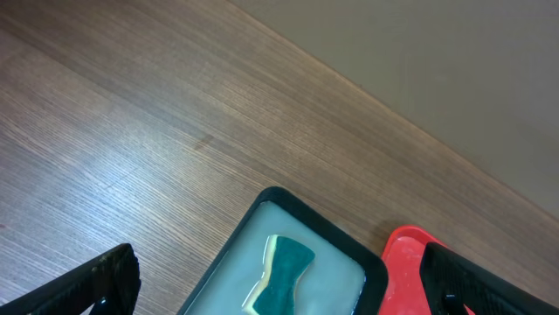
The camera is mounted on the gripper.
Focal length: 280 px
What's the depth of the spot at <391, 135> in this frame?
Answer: 50.1 centimeters
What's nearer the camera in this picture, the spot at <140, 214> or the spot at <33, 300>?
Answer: the spot at <33, 300>
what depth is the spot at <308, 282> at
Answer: 34.8 centimeters
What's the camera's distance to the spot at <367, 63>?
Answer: 48.2 centimeters
